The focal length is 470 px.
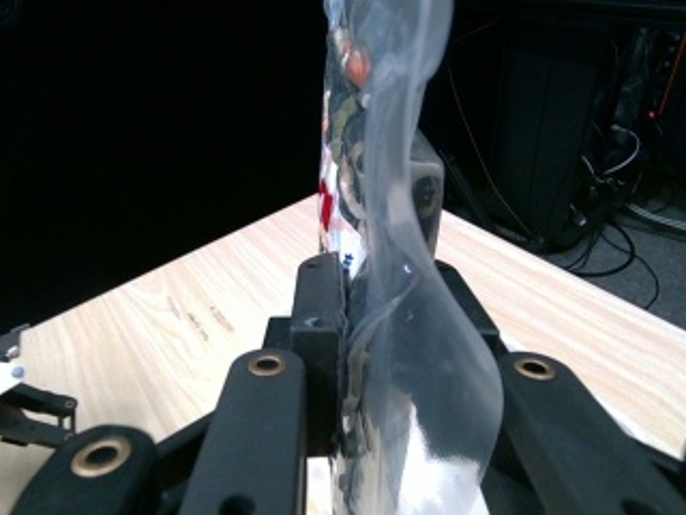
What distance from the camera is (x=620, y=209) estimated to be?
5.235ft

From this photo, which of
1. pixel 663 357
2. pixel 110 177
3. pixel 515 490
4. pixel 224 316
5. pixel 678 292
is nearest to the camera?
pixel 515 490

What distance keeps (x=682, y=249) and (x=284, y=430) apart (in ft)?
5.821

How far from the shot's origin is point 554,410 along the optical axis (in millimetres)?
63

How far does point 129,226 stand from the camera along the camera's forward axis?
987 millimetres

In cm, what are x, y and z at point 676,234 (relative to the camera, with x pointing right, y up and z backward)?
(107.6, 7.3, -153.3)

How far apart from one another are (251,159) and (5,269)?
55.3cm

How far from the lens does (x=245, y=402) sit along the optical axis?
0.208 feet

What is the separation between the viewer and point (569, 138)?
1279mm

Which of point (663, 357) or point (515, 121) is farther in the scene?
point (515, 121)

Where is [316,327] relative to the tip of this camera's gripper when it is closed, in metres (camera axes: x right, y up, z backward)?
(-0.010, -0.003, 0.033)

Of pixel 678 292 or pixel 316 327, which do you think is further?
pixel 678 292

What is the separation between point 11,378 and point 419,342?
0.855 ft

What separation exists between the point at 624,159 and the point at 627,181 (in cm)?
9.3

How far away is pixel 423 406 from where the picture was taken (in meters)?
0.066

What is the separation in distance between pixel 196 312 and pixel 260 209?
2.200 ft

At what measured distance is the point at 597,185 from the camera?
1.463 metres

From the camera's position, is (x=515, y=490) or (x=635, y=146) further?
(x=635, y=146)

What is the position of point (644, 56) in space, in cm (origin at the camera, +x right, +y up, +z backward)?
(89.8, 60.0, -141.5)

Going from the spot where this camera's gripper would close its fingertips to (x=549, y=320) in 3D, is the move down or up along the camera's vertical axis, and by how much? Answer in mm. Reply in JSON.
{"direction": "down", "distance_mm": 51}

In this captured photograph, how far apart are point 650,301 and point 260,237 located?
1.221 metres

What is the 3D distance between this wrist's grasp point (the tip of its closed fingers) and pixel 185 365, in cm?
38.3

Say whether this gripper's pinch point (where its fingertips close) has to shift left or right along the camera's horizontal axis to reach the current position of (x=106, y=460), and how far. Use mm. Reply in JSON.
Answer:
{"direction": "left", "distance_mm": 35}

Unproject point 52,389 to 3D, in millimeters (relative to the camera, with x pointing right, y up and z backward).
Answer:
(-284, -129, -440)

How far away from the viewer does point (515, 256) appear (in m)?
0.522

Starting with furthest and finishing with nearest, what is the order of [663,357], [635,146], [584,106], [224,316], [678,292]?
[635,146] > [678,292] > [584,106] > [224,316] > [663,357]

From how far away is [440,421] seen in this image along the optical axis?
0.217 ft
